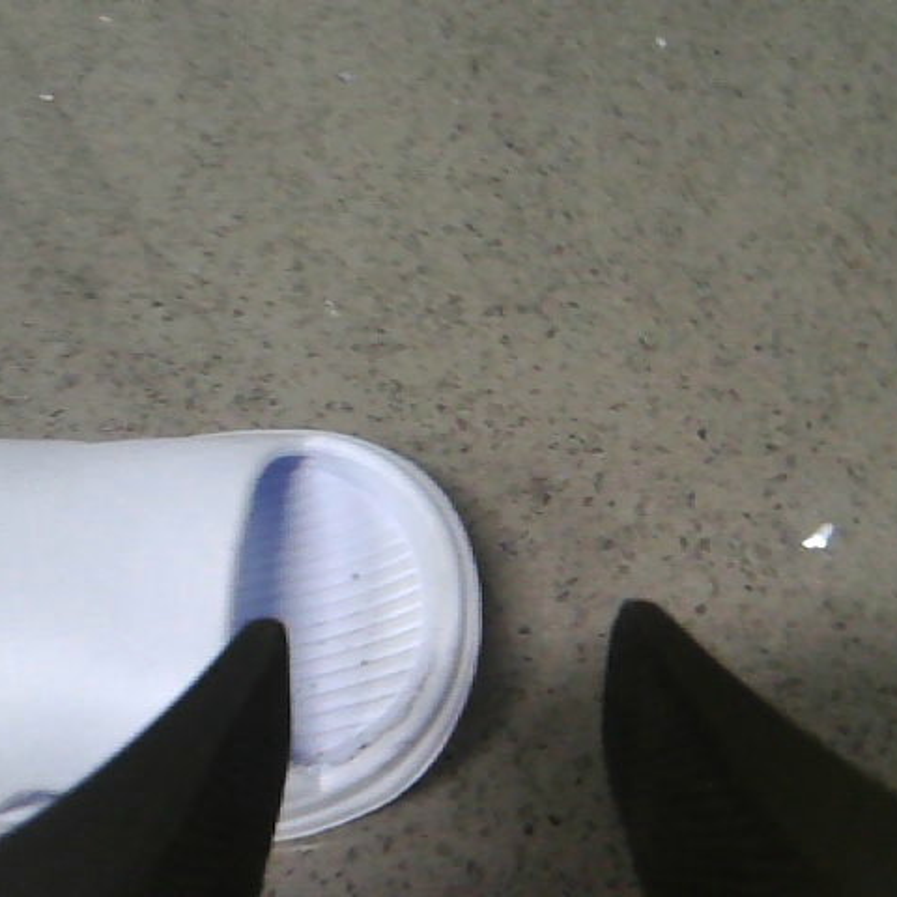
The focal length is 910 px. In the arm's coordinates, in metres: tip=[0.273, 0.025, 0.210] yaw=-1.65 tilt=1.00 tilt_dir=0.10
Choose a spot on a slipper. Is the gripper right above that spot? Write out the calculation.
Slipper: at (42, 589)
Going straight down, the gripper lands at: (572, 826)
Error right in the image: about -0.097 m
Error up in the image: about 0.042 m
Image right, in the arm's axes = (cos(yaw), sin(yaw)) = (cos(-1.65), sin(-1.65)) = (-0.079, -0.997)
Image up, in the arm's axes = (-sin(yaw), cos(yaw)) = (0.997, -0.079)
Move = error right * image right + error up * image up = -0.097 * (-0.079, -0.997) + 0.042 * (0.997, -0.079) = (0.050, 0.093) m
Target = tip + move = (0.273, 0.025) + (0.050, 0.093) = (0.323, 0.118) m
Length of the move = sqrt(0.050^2 + 0.093^2) = 0.106 m
Lined up (within 0.02 m)? 0.106 >= 0.02, so no
